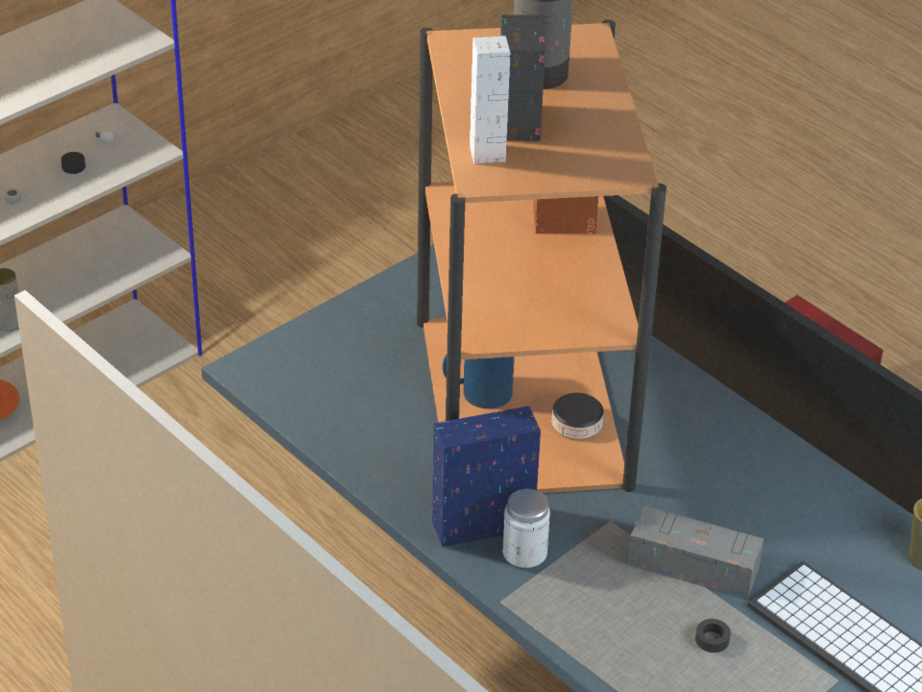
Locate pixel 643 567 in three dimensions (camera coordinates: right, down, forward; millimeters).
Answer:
(285, 345, 3359)

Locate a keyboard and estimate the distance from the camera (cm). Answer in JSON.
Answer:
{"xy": [841, 631], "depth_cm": 325.2}

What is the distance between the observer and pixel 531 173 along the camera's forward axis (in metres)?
3.13

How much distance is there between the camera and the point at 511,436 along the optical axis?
3277mm

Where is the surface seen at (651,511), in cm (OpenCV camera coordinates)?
(29.8, 25.9, 336.4)

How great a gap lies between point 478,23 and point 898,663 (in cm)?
307.4

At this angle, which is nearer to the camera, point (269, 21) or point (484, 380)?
point (484, 380)

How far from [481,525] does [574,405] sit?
0.31m

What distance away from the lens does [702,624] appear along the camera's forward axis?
3254 millimetres

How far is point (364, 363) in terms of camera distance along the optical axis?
3.72 metres

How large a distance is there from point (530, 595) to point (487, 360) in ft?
1.43

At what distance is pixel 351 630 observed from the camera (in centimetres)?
292.9

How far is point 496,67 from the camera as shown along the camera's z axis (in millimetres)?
3036

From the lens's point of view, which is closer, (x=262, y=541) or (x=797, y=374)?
(x=262, y=541)

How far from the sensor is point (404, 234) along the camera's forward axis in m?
5.29

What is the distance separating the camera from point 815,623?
3.27m

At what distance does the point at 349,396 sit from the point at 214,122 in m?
1.89

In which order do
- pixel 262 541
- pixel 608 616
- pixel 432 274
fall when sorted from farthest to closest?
pixel 432 274 > pixel 608 616 > pixel 262 541
